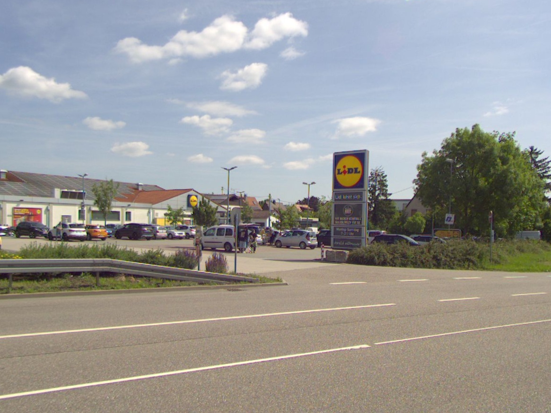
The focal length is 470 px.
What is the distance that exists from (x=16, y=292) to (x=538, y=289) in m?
13.9

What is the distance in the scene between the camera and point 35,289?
10426mm

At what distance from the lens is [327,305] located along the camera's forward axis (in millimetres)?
9726

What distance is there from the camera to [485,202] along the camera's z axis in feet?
99.5

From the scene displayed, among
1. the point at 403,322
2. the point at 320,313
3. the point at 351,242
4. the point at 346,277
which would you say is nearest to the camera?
the point at 403,322

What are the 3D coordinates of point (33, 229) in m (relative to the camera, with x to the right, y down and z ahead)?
(-22.95, 2.12, 42.87)

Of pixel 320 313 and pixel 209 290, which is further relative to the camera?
pixel 209 290

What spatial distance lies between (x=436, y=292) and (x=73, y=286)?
30.5 feet

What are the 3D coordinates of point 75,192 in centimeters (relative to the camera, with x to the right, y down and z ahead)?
(-2753, -184, 6283)

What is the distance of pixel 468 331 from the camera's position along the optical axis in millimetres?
7377

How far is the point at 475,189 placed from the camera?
29.7 m

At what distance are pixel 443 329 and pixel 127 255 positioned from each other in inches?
380

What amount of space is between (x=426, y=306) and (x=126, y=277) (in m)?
7.77

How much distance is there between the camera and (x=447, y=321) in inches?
328

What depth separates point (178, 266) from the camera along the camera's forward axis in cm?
1261

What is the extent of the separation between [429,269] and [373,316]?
1236 cm

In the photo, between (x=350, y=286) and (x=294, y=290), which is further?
(x=350, y=286)

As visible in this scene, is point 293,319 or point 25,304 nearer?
point 293,319

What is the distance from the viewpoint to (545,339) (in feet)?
23.1

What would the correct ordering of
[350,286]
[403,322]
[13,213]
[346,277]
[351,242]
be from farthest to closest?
[13,213] > [351,242] > [346,277] > [350,286] > [403,322]

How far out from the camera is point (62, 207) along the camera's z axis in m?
57.1

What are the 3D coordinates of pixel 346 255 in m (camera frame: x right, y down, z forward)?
(3.71, 2.46, 24.42)

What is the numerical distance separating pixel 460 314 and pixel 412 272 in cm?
925
